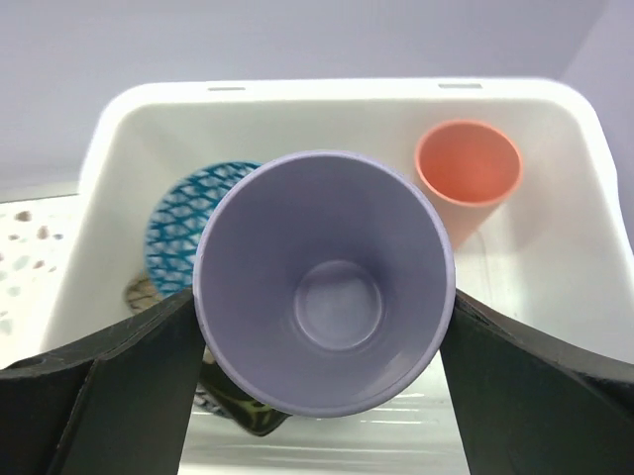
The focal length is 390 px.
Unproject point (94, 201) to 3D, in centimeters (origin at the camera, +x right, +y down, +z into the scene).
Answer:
(-18.6, -3.4, 31.1)

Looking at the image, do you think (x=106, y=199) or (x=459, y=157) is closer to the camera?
(x=106, y=199)

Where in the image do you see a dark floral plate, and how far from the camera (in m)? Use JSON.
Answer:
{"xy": [239, 416], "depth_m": 0.298}

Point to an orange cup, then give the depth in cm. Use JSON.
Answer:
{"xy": [468, 167], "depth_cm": 37.0}

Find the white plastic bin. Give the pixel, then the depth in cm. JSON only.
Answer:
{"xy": [336, 93], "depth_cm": 34.1}

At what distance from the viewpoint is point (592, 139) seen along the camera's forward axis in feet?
1.02

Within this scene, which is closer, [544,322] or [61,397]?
[61,397]

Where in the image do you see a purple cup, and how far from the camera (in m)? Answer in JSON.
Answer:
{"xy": [327, 336], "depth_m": 0.192}

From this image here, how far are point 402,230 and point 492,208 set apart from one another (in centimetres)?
19.9

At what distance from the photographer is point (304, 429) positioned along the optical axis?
1.182 ft

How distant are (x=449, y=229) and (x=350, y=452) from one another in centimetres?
22.4

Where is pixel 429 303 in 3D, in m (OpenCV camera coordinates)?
(0.036, 0.021, 0.134)

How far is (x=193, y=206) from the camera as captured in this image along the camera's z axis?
11.06 inches

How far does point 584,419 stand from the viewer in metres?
0.06

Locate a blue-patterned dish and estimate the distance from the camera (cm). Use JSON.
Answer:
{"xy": [178, 223], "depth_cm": 27.6}

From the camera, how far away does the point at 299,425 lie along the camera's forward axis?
36.2 centimetres

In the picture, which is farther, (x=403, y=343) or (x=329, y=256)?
(x=329, y=256)

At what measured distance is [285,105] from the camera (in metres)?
0.34

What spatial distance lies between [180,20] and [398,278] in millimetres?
309

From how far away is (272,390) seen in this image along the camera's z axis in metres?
0.12

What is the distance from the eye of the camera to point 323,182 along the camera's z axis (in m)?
0.15

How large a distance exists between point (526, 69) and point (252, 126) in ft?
1.00
